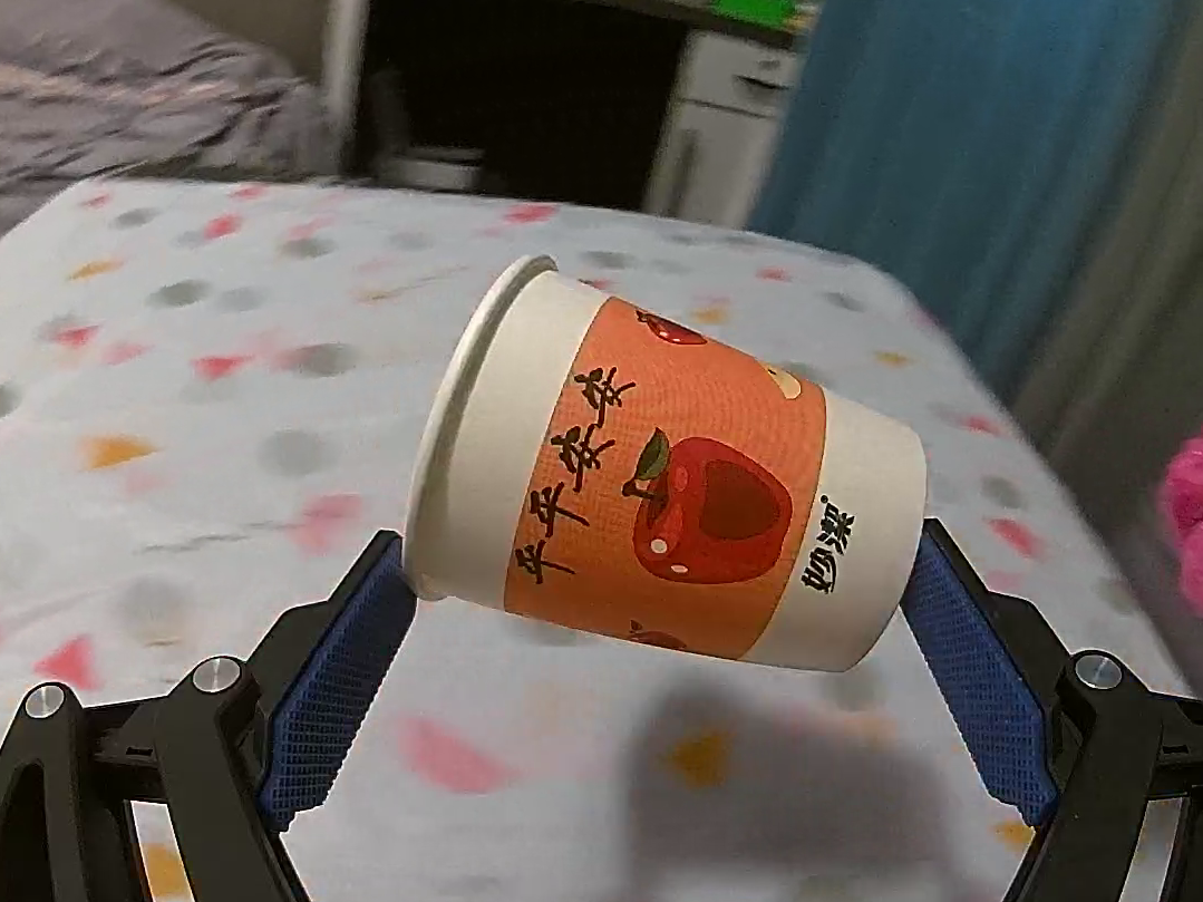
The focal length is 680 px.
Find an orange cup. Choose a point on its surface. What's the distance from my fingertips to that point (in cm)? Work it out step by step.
Where the fingertips would meet: pixel (654, 534), depth ≈ 13.1 cm
Orange cup: pixel (624, 475), depth ≈ 9.8 cm
Ahead = object depth - fingertip depth = 9.8 - 13.1 = -3.3 cm
Right of the fingertips ≈ -0.4 cm
Down from the fingertips ≈ -1.8 cm
Total distance = √(ahead² + right² + down²) = √((-3.3)² + (-0.4)² + (-1.8)²) = 3.8 cm
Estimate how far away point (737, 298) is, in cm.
51.0
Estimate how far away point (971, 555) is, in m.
0.325
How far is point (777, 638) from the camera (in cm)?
10.6
